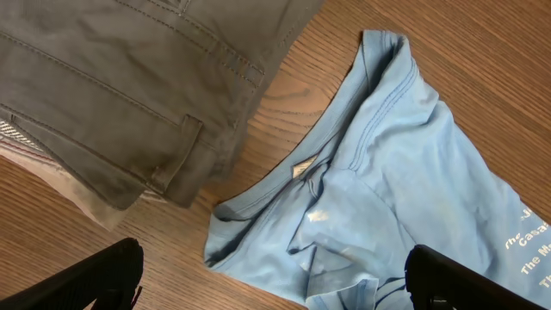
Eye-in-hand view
in this photo, which way does the T-shirt at pixel (393, 189) have to slide to end up at the grey trousers at pixel (136, 77): right or left? Answer: Left
Looking at the grey trousers at pixel (136, 77), would the T-shirt at pixel (393, 189) have to come closer to the camera or go farther from it to end up there? Answer: Closer
On screen, is the T-shirt at pixel (393, 189) positioned down or up compared with the grey trousers at pixel (136, 77)? Answer: Down
